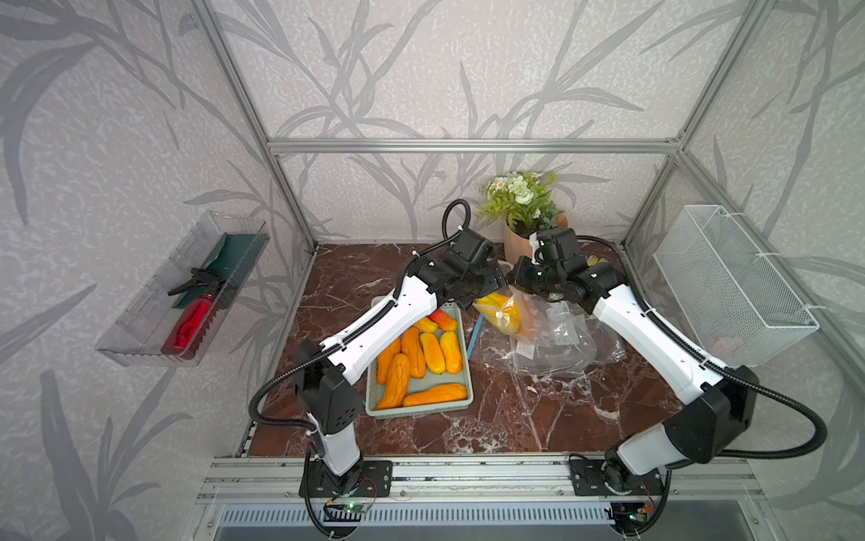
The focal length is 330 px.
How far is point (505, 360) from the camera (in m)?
0.938
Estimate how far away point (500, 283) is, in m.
0.701
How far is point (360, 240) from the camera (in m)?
1.276
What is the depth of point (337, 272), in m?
1.147
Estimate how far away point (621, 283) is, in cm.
53.9
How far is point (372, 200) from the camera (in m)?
1.133
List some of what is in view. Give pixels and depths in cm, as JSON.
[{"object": "orange mango right side", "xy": [448, 341], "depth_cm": 91.9}]
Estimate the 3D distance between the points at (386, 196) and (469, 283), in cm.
62.3
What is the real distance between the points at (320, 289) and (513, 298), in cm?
67.7
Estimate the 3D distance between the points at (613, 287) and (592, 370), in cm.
47.9
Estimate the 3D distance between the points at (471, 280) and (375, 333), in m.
0.227
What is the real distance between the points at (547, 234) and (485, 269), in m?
0.152
